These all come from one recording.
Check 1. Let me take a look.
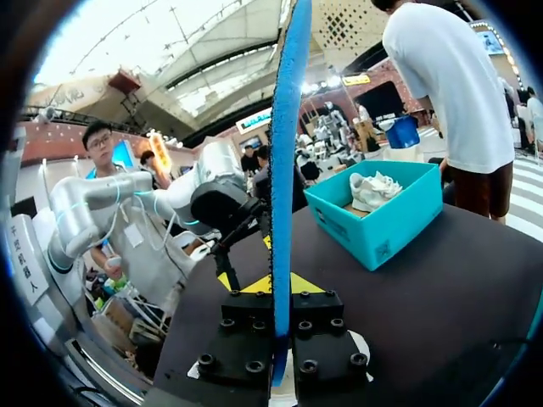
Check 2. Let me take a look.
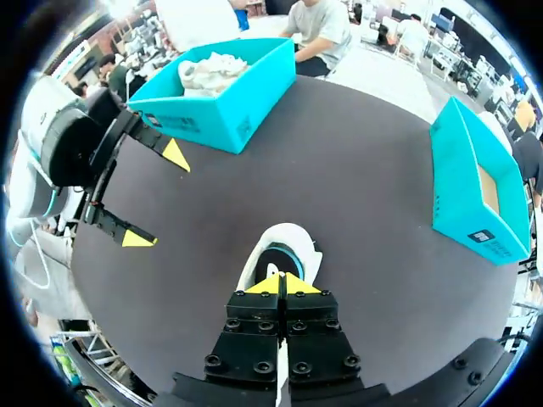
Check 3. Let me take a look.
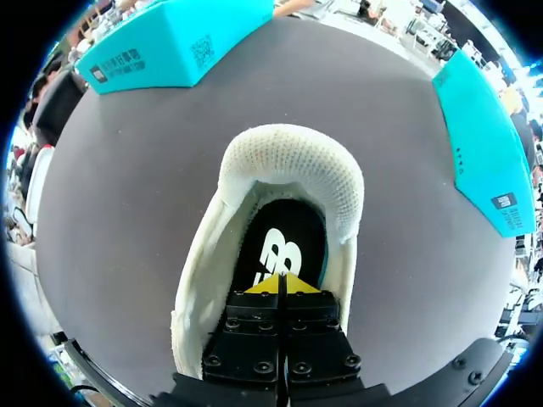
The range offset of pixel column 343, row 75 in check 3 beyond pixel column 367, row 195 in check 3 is 30 millimetres.
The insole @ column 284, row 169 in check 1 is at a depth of 57 millimetres.
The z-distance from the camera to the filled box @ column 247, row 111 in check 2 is 290 millimetres.
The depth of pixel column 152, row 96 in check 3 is 176 millimetres.
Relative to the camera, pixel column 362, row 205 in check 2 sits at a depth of 285 millimetres.
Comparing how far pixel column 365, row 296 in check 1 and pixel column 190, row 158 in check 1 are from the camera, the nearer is pixel column 365, row 296 in check 1.
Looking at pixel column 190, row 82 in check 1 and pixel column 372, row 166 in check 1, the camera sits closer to pixel column 372, row 166 in check 1.
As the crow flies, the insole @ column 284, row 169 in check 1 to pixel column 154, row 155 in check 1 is 4993 millimetres.
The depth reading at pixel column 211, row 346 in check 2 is 222 millimetres.
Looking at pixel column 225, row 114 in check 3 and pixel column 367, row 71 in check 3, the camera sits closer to pixel column 225, row 114 in check 3.
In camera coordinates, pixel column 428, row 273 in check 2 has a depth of 232 millimetres.
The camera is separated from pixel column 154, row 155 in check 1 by 3562 millimetres.
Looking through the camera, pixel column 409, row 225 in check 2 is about 265 millimetres away.
